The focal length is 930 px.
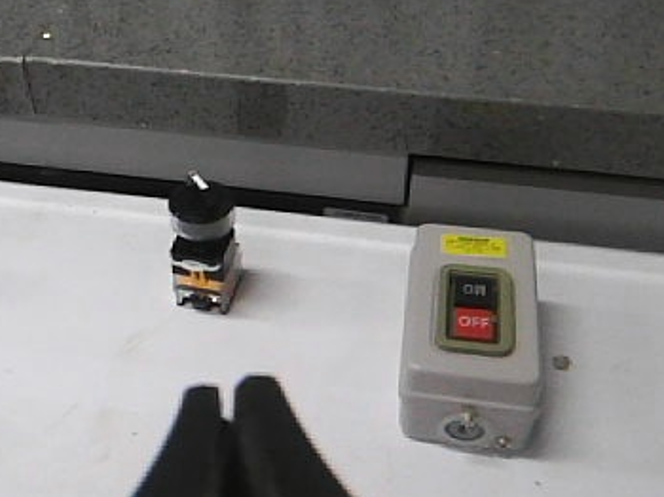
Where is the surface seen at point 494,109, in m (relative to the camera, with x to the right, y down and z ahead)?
(0.083, -0.072, 0.492)

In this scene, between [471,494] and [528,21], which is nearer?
[471,494]

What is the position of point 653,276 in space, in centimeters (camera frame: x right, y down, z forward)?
(17.2, 1.4, 53.4)

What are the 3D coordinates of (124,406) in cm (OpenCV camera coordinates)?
(-10.1, 7.7, 45.0)

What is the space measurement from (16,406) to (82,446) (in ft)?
0.141

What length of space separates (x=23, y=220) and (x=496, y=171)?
280mm

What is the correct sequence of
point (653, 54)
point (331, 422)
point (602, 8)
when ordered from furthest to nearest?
1. point (602, 8)
2. point (653, 54)
3. point (331, 422)

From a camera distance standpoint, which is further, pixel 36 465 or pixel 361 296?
pixel 361 296

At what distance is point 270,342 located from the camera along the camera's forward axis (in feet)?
1.594

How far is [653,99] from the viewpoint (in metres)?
0.492

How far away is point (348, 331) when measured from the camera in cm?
49.4

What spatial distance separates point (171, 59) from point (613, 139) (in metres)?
0.238

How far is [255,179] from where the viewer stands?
1.854ft

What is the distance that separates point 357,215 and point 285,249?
5.5 centimetres

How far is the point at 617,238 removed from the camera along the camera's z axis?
1.813 ft

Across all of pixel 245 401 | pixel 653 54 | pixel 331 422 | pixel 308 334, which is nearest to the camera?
pixel 245 401

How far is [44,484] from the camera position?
1.363 feet

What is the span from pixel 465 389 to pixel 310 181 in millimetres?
191

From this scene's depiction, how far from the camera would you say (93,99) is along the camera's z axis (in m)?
0.524

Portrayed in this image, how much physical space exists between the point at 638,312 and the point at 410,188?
5.37 inches

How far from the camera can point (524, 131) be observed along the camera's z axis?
0.498 m

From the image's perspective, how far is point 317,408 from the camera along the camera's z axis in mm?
455
